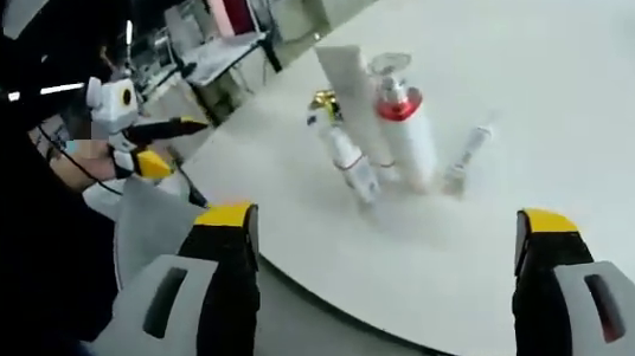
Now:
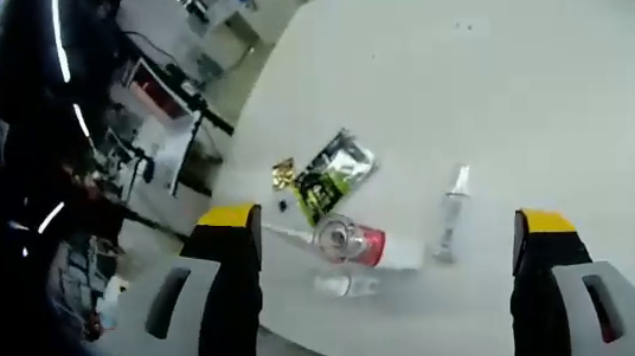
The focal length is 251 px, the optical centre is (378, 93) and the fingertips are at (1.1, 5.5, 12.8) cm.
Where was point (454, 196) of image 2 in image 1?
[480, 130]
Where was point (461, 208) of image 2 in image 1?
[484, 140]
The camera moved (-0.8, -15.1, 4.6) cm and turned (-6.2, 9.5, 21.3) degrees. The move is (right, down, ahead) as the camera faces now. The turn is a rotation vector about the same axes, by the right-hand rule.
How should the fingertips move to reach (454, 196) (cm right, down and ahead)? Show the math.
Match in image 1: (480, 130)
Lens distortion: too large to triangulate
Depth by eye ≈ 27.1 cm
Right of the camera ≈ 9.0 cm
Down from the camera ≈ 12.3 cm
Offset = (right, down, depth) - fingertips = (9.0, 12.3, 27.1) - (1.1, 5.5, 12.8) = (7.9, 6.8, 14.3) cm
Is that point where the fingertips would close? no
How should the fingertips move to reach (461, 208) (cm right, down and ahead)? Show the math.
Match in image 1: (484, 140)
Lens distortion: too large to triangulate
Depth by eye ≈ 28.4 cm
Right of the camera ≈ 10.5 cm
Down from the camera ≈ 14.7 cm
Offset = (right, down, depth) - fingertips = (10.5, 14.7, 28.4) - (1.1, 5.5, 12.8) = (9.4, 9.2, 15.6) cm
Is that point where the fingertips would close? no
